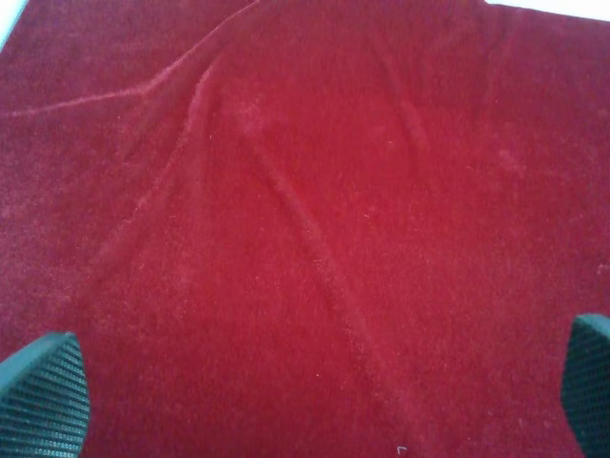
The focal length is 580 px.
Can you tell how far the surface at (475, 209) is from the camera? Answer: approx. 46.1 cm
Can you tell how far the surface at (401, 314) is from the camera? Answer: approx. 40.2 cm
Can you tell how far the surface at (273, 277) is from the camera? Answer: approx. 40.4 cm
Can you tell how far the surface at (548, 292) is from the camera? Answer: approx. 42.8 cm
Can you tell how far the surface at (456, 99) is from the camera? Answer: approx. 52.7 cm
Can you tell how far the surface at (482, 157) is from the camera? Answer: approx. 49.2 cm
